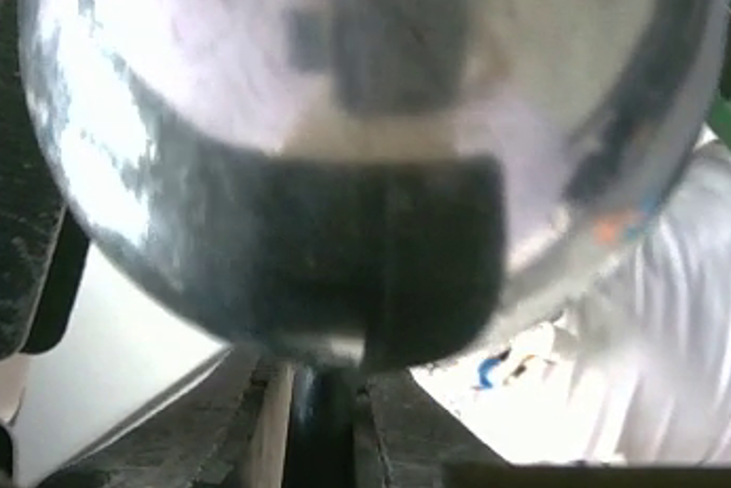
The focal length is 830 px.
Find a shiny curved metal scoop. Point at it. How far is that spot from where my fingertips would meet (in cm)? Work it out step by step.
Where the fingertips would meet: pixel (318, 323), depth ≈ 14.9 cm
Shiny curved metal scoop: pixel (377, 11), depth ≈ 6.2 cm
Forward = object depth - fingertip depth = 6.2 - 14.9 = -8.7 cm
Right of the fingertips ≈ 0.7 cm
Down from the fingertips ≈ -3.4 cm
Total distance = √(forward² + right² + down²) = √((-8.7)² + 0.7² + (-3.4)²) = 9.4 cm
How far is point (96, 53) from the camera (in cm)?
6.8
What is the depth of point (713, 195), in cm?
80.8
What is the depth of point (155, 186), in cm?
6.8
